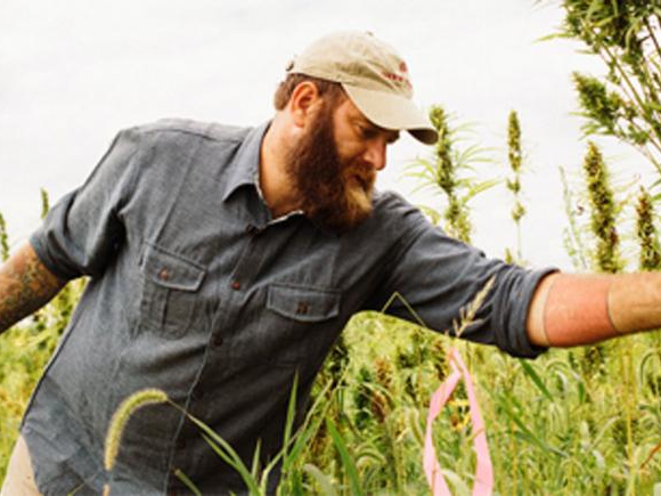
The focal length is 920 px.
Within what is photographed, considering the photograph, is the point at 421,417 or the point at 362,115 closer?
the point at 421,417

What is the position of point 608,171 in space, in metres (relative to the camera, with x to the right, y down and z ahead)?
(0.72, -0.20, 2.40)

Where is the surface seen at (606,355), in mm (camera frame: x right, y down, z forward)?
(960, 372, 3192)

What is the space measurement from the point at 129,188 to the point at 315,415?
1.08 meters

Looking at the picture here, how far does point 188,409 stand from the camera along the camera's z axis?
3.01 metres

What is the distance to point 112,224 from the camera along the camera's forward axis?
322cm

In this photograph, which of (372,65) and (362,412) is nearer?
(372,65)

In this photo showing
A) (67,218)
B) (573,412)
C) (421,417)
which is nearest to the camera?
(421,417)

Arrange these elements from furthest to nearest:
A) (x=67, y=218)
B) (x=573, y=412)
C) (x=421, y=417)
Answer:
(x=67, y=218) → (x=573, y=412) → (x=421, y=417)

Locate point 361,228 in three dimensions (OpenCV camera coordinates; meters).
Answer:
(0.10, -0.06, 3.03)

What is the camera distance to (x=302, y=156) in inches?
116

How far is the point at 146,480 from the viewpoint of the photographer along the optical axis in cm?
313

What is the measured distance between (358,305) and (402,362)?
39cm

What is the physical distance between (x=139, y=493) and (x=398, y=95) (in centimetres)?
160

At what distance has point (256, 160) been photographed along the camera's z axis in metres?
3.07

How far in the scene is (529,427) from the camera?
3.37 m

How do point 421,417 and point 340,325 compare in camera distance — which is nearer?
point 421,417

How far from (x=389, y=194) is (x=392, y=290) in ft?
1.08

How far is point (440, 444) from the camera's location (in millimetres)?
3085

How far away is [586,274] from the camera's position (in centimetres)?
269

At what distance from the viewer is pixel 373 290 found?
3.16 metres

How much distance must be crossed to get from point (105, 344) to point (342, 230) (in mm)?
936

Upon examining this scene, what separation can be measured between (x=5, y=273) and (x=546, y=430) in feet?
6.78
